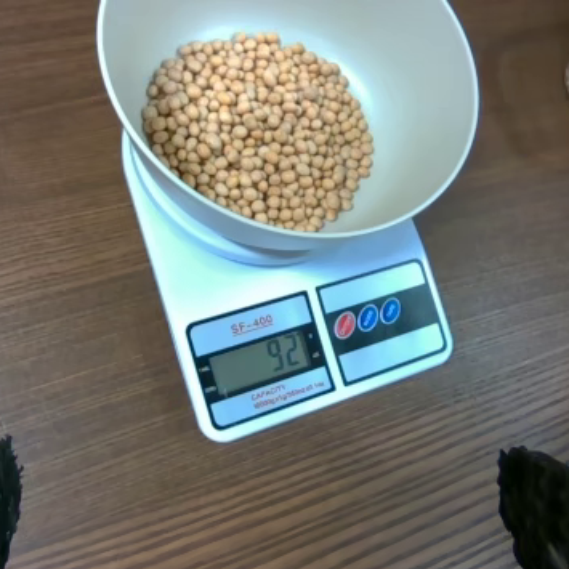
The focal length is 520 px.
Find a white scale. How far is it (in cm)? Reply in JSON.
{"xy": [300, 330], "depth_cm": 27.5}
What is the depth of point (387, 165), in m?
0.279
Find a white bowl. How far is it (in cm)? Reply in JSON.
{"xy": [396, 45], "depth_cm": 27.1}
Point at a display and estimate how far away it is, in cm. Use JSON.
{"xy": [273, 358], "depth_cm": 27.0}
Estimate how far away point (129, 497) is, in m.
0.254
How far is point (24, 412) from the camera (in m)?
0.253
